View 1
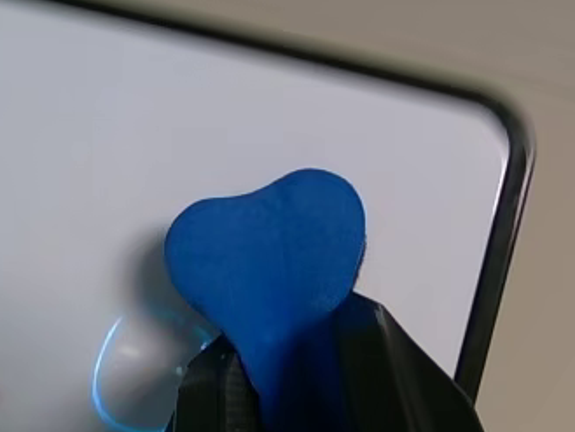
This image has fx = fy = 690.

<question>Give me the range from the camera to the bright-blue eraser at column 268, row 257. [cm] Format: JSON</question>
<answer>{"result_cm": 12.8}</answer>
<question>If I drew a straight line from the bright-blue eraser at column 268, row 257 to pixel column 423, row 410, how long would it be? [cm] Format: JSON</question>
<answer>{"result_cm": 4.5}</answer>
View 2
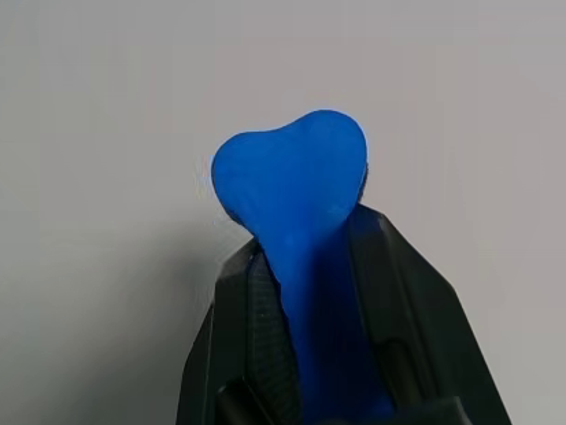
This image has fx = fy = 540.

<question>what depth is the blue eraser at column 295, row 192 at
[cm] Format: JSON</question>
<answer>{"result_cm": 12.5}</answer>
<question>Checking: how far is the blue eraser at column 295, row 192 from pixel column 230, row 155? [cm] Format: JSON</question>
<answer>{"result_cm": 1.8}</answer>
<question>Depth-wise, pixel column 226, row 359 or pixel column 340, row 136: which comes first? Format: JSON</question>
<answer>{"result": "pixel column 226, row 359"}</answer>
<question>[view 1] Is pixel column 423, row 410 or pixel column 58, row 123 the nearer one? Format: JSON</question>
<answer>{"result": "pixel column 423, row 410"}</answer>
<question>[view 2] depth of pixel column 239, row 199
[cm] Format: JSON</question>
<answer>{"result_cm": 12.6}</answer>
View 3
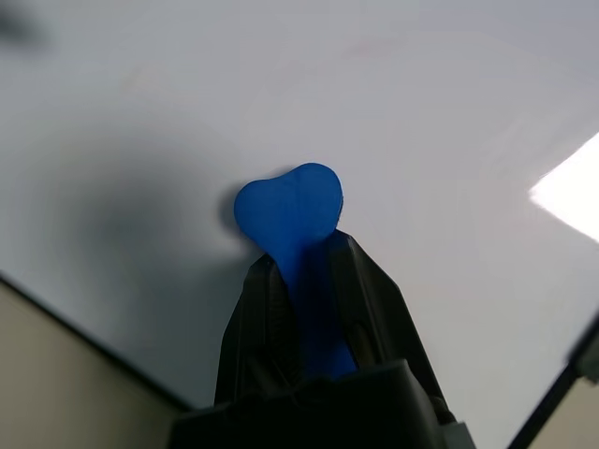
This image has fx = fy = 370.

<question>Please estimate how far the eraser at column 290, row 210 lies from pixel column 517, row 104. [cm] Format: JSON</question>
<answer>{"result_cm": 9.2}</answer>
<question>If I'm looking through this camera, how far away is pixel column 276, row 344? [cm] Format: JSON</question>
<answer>{"result_cm": 9.5}</answer>
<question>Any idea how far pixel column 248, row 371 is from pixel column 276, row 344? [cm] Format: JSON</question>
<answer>{"result_cm": 1.2}</answer>
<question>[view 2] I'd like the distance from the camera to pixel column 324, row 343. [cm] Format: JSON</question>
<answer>{"result_cm": 11.9}</answer>
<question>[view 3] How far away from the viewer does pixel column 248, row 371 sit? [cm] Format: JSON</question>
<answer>{"result_cm": 8.5}</answer>
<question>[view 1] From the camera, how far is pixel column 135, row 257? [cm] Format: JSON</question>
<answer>{"result_cm": 16.3}</answer>
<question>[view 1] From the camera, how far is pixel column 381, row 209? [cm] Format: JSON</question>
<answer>{"result_cm": 16.5}</answer>
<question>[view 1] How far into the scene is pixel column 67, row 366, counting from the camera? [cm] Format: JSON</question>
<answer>{"result_cm": 16.0}</answer>
